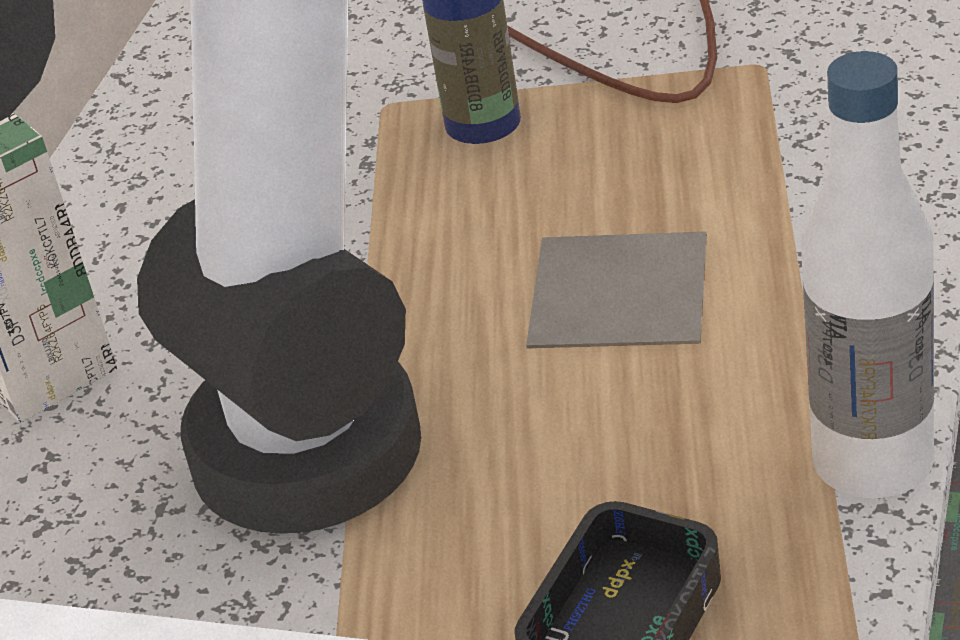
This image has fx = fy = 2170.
Prompt: Teleop here, how wide is the bottle @ (868,295) so I can set the jaws? I need it in inches. A rough figure will do. Answer in a sentence.
Response: The bottle @ (868,295) measures 2 in across.

Prompt: i need the depth for the tile @ (619,290)
I need it in inches. A rough figure will do. Answer in a sentence.
Response: From the look of it, the tile @ (619,290) is 47 in from the camera.

